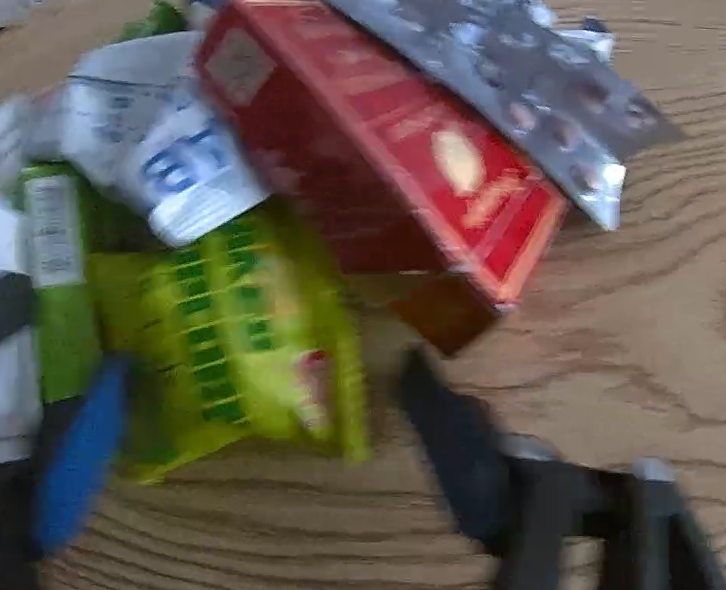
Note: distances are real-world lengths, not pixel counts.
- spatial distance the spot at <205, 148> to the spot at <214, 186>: 10 millimetres
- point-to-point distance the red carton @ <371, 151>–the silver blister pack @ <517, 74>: 66 millimetres
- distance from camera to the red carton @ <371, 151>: 89 millimetres
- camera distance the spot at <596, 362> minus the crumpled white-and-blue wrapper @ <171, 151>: 29 millimetres
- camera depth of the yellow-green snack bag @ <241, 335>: 103 millimetres
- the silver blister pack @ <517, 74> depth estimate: 122 millimetres
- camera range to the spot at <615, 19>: 174 millimetres
